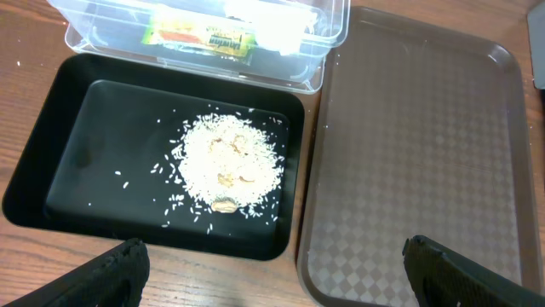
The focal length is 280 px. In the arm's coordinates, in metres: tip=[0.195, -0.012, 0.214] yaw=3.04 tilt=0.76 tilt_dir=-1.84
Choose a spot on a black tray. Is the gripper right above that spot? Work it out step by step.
Black tray: at (99, 136)
Going straight down, the gripper lands at: (242, 242)
Offset right in the picture ≈ -0.168 m
Offset up in the picture ≈ 0.115 m
Picture right, in the arm's axes = (cos(yaw), sin(yaw)) = (cos(3.04), sin(3.04)) = (-0.995, 0.101)
Picture up, in the arm's axes = (-sin(yaw), cos(yaw)) = (-0.101, -0.995)
Move = offset right * picture right + offset up * picture up = -0.168 * (-0.995, 0.101) + 0.115 * (-0.101, -0.995) = (0.156, -0.131) m
Target = tip + move = (0.195, -0.012) + (0.156, -0.131) = (0.351, -0.143) m
Length of the move = sqrt(0.156^2 + (-0.131)^2) = 0.204 m
Lined up (within 0.02 m)? 0.204 >= 0.02, so no
